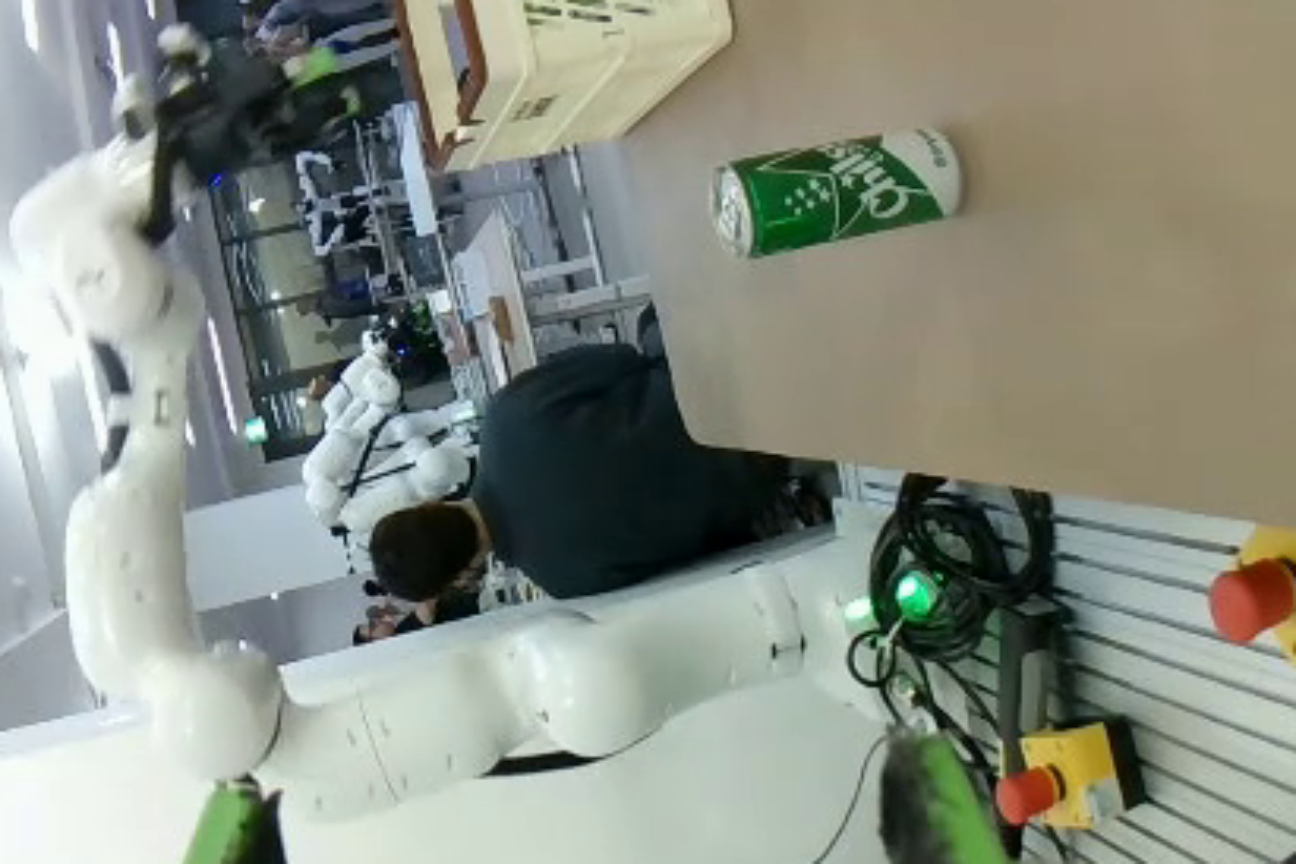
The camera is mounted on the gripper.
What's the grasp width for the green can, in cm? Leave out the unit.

5.3

